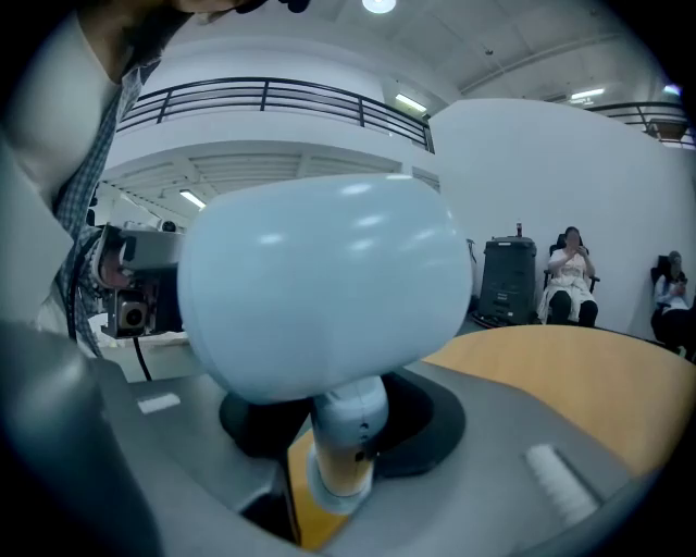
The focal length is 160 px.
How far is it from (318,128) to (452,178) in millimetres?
2151

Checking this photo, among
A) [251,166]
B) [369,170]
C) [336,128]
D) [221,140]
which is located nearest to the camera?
[221,140]

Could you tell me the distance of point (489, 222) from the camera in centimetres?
177.4

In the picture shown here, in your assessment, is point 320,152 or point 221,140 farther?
point 320,152

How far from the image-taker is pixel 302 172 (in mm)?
2427

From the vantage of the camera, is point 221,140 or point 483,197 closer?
point 221,140

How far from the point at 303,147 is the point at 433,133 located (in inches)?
95.58

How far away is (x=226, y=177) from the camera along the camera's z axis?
2.320 m

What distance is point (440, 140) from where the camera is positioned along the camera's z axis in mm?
2168

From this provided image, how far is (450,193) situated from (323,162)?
7.056 ft

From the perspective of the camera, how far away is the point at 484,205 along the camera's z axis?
5.911 ft

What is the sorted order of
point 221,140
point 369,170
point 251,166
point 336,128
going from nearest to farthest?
1. point 221,140
2. point 336,128
3. point 251,166
4. point 369,170

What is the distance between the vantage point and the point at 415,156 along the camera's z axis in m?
2.182

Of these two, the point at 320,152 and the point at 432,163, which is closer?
the point at 320,152

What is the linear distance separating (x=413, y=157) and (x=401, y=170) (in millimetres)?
353

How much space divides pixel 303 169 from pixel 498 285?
300.9 centimetres

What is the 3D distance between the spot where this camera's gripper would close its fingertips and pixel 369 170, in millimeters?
3387

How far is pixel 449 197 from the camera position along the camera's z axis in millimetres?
2288

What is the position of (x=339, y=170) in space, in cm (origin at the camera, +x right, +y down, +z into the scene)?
(-11.6, -191.7, 274.3)

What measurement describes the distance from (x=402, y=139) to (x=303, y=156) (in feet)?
5.798

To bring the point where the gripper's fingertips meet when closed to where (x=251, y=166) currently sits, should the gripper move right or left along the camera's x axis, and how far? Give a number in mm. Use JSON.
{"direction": "left", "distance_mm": 1548}

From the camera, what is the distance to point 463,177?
1.997 meters

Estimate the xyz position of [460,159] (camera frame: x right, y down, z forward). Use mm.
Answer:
(1795, -1800, 1958)

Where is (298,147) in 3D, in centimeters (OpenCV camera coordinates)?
(-58.2, -155.0, 167.9)

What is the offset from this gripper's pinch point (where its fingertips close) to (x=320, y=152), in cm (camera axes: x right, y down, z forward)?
(-33.3, -164.8, 175.9)

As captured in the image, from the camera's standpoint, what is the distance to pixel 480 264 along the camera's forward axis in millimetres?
1857
